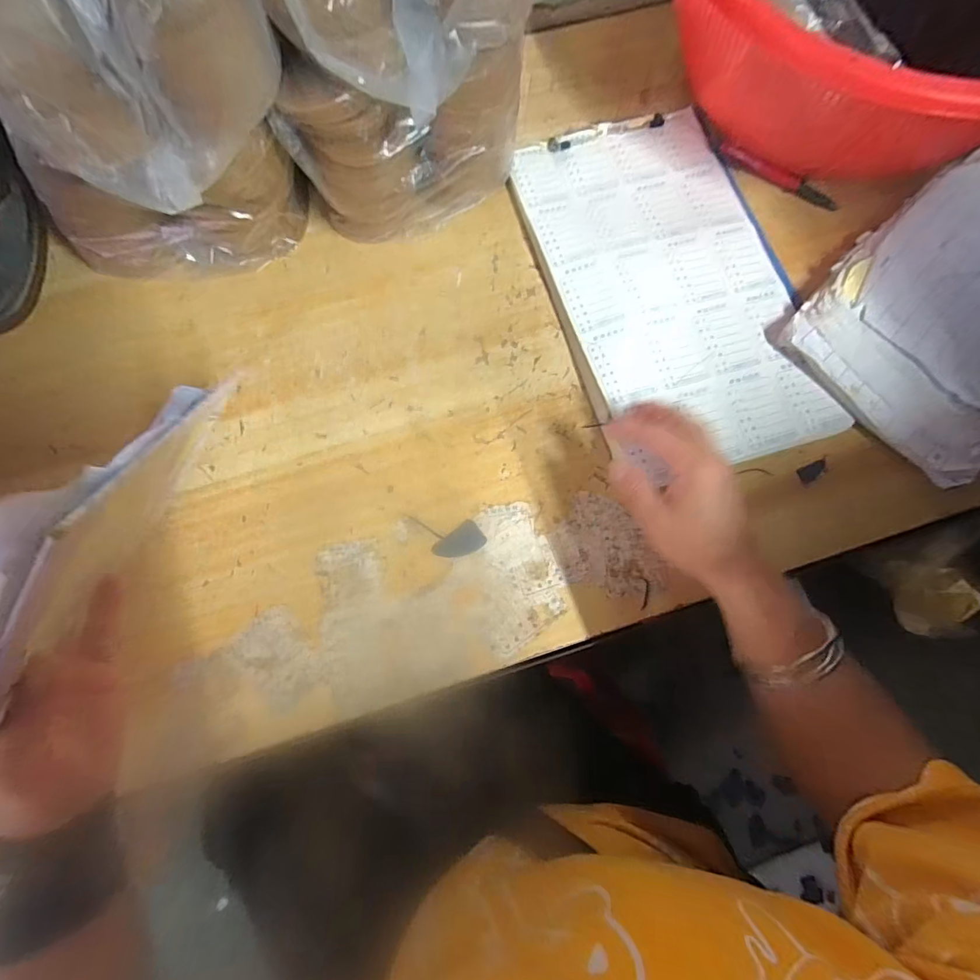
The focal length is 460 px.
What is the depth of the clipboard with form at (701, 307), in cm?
41.3
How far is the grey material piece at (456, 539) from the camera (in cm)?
36.5
